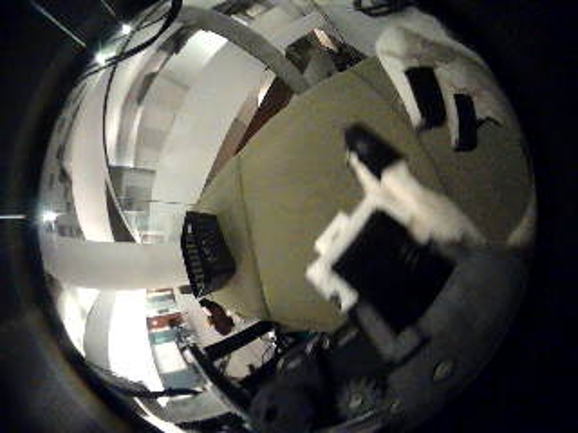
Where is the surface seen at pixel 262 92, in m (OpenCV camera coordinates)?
(-0.915, -4.631, 4.048)

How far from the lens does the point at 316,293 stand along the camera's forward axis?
0.31 meters

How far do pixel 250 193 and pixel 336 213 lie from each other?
12.94 inches

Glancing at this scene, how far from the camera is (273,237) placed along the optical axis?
41.1 centimetres

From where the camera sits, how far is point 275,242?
40.6 centimetres

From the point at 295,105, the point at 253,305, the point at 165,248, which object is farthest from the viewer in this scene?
the point at 165,248

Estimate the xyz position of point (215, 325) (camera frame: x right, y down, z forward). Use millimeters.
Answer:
(-796, 1259, 1128)

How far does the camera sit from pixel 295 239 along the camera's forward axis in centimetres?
36.2

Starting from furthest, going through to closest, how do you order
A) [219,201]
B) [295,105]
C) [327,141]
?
[219,201] > [295,105] > [327,141]

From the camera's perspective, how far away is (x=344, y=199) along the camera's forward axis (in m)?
0.29

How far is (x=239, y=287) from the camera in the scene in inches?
20.54

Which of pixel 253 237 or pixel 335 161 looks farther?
pixel 253 237

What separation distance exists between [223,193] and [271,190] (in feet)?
1.11

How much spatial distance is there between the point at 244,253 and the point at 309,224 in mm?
299

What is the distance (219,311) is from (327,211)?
1.51m

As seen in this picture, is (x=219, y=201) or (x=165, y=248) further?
(x=165, y=248)

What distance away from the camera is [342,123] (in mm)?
288

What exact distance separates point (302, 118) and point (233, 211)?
442 millimetres

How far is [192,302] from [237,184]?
4.42 m

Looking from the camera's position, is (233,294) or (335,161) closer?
(335,161)

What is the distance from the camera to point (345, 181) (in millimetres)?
284

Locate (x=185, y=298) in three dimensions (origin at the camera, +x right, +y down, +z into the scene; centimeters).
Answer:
(-369.9, 309.8, 366.7)

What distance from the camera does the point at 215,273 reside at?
0.44m
